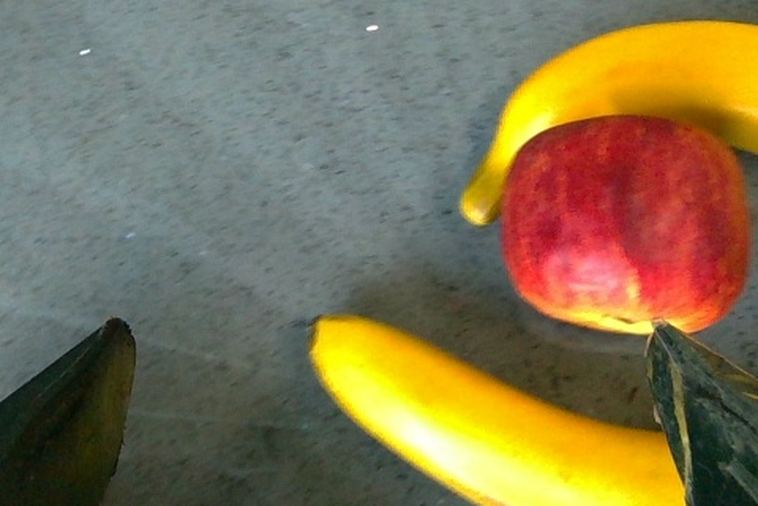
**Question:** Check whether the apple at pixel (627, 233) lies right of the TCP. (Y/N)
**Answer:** Y

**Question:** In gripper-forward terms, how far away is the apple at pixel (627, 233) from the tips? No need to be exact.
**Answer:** Roughly 6cm.

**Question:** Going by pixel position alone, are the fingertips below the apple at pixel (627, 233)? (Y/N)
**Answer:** Y.

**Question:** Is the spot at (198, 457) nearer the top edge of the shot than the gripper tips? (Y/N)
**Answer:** N.

